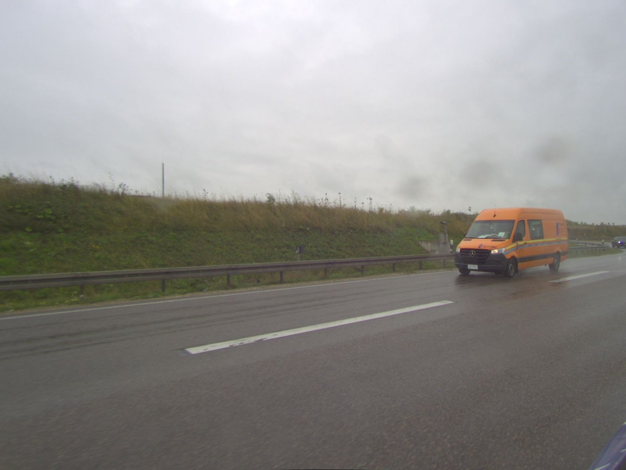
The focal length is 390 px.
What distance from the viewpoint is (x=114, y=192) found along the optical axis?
1622 centimetres

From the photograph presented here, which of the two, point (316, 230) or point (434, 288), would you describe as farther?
point (316, 230)

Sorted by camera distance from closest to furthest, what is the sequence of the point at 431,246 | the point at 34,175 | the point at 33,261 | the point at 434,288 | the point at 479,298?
the point at 479,298
the point at 434,288
the point at 33,261
the point at 34,175
the point at 431,246

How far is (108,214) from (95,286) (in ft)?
12.9

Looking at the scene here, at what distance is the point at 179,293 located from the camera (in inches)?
415

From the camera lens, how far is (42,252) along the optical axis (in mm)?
12177

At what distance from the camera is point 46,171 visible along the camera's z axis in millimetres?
14793

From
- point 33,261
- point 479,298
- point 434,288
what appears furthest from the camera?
point 33,261

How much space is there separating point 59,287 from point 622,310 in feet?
44.7

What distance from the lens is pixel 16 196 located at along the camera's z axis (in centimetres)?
1337

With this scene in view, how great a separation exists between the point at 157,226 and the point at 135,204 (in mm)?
1475

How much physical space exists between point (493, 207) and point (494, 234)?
4.89 ft

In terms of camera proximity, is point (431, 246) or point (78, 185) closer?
point (78, 185)

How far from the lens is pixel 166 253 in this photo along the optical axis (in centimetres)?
1416

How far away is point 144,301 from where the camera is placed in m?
8.73

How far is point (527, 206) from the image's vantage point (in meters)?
14.7

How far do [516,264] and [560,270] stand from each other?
2.99 meters

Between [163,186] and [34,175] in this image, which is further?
[163,186]

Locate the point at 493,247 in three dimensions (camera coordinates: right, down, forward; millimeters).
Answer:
(6359, 418, 13522)

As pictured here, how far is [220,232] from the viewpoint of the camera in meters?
16.7

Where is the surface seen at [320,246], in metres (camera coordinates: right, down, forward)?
(0.37, 0.55, 18.60)

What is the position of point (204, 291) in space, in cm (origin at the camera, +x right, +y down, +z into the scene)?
(-295, 150, 1071)

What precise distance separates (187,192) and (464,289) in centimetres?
1321
